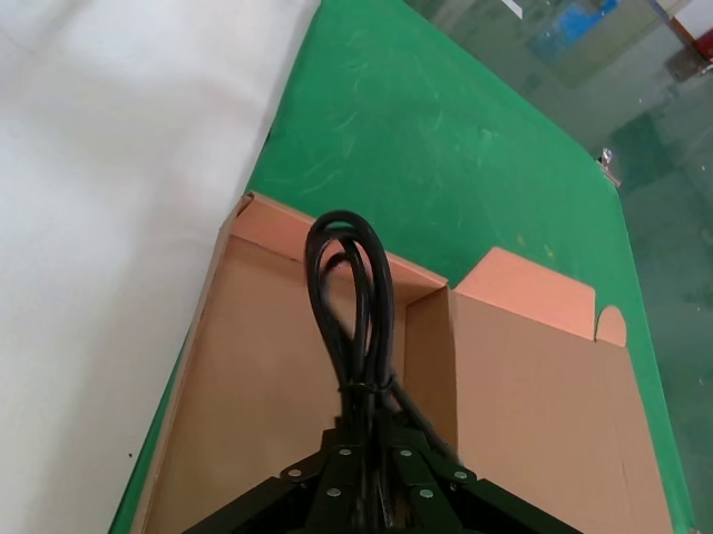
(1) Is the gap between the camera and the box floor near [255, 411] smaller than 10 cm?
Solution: no
